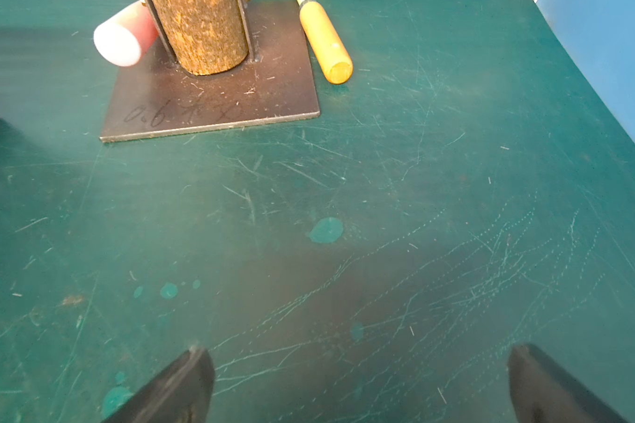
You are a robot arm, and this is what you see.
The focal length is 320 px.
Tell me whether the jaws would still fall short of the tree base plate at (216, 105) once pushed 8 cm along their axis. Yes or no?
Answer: yes
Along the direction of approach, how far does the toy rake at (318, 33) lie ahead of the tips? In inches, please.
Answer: 9.2 in
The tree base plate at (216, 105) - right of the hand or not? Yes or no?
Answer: no
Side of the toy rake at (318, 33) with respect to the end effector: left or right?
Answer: left
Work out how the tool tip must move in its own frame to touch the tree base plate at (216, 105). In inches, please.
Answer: left 4.1 in, up 1.6 in, forward 6.9 in
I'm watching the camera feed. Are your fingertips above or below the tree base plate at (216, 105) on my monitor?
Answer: below
